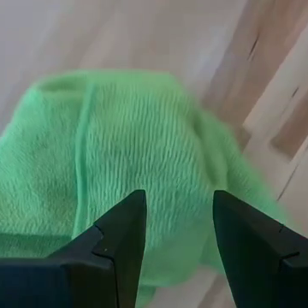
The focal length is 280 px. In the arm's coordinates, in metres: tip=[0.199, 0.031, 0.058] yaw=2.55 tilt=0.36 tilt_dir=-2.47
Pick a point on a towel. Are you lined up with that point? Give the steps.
Towel: at (88, 154)
Spot straight below the gripper: (173, 196)
Offset right in the image ≈ -0.039 m
Offset up in the image ≈ 0.019 m
Image right, in the arm's axes = (cos(yaw), sin(yaw)) = (cos(2.55), sin(2.55)) = (-0.830, 0.558)
Image up, in the arm's axes = (-sin(yaw), cos(yaw)) = (-0.558, -0.830)
Move = offset right · image right + offset up · image up = -0.039 · (-0.830, 0.558) + 0.019 · (-0.558, -0.830) = (0.022, -0.038) m
Target = tip + move = (0.199, 0.031) + (0.022, -0.038) = (0.221, -0.007) m
Distance to move = √(0.022² + (-0.038)²) = 0.044 m
Lined up (within 0.02 m)? 0.044 ≥ 0.02, so no
